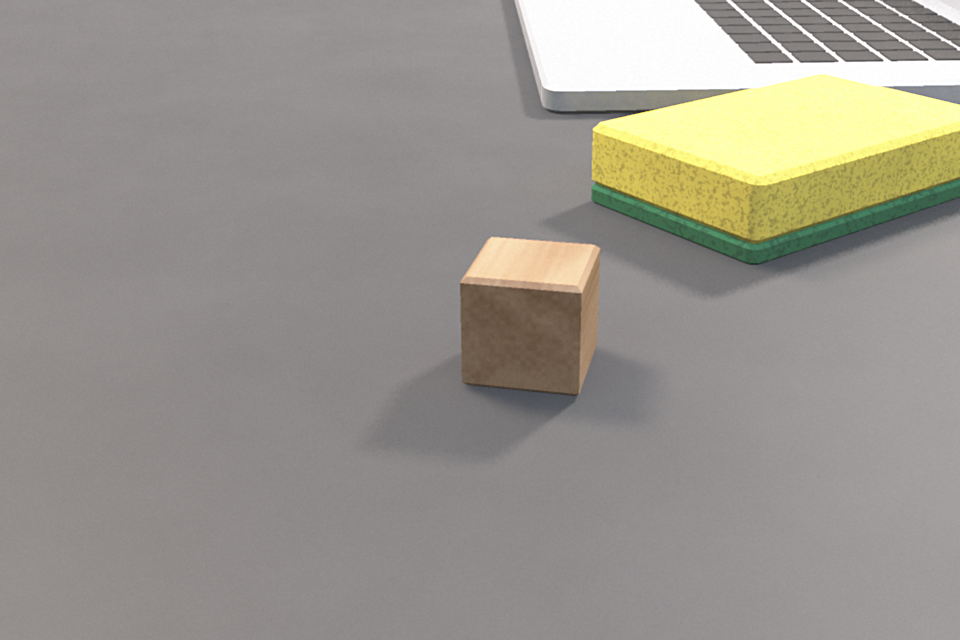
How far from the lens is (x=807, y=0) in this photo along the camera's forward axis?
0.643m

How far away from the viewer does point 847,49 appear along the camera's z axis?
0.539m

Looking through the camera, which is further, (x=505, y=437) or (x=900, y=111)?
(x=900, y=111)

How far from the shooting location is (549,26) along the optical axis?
59.5cm

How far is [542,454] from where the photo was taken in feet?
0.848

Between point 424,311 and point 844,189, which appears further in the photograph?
point 844,189

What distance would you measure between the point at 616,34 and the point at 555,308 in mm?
334

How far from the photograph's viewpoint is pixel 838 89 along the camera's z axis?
1.397 feet

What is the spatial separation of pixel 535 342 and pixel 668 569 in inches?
2.79

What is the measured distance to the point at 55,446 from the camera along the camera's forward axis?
264mm

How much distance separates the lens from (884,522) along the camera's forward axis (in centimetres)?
23.5

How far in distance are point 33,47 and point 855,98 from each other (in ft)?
1.340

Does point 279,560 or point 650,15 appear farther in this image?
point 650,15

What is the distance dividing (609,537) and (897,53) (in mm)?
371

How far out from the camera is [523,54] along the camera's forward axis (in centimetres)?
59.5

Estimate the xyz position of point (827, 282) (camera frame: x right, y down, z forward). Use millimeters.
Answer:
(95, -10, 340)

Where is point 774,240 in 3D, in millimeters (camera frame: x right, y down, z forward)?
(83, -22, 352)
